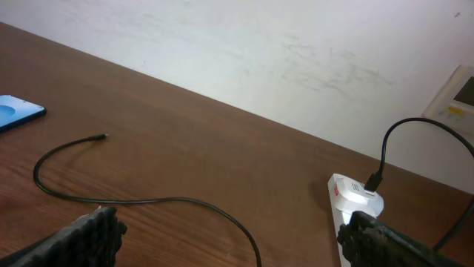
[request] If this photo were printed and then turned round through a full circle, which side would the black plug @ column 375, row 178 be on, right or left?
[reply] right
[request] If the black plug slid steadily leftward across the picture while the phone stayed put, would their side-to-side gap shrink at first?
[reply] yes
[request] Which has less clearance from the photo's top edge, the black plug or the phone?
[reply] the phone
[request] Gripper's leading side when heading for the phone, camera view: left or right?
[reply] left
